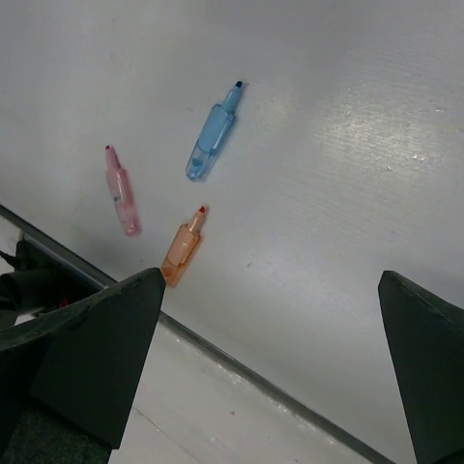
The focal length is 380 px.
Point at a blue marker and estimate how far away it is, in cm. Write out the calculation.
Location: (220, 121)
Edge pixels: (191, 180), (240, 81)
Span in pixels = √((240 − 191)² + (180 − 81)²) = 110 px
True span ≈ 11.3 cm
Distance = focal length × true span / span in pixels = 380 × 11.3 / 110 = 39.0 cm
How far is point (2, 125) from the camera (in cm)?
59.3
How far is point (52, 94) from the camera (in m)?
0.521
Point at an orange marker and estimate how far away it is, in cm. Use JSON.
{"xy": [188, 239], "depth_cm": 41.5}
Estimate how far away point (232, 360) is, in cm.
41.8
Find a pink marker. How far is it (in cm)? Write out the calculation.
Location: (117, 176)
Edge pixels: (109, 145), (132, 236)
Span in pixels = √((132 − 109)² + (236 − 145)²) = 94 px
True span ≈ 11.8 cm
Distance = focal length × true span / span in pixels = 380 × 11.8 / 94 = 47.7 cm
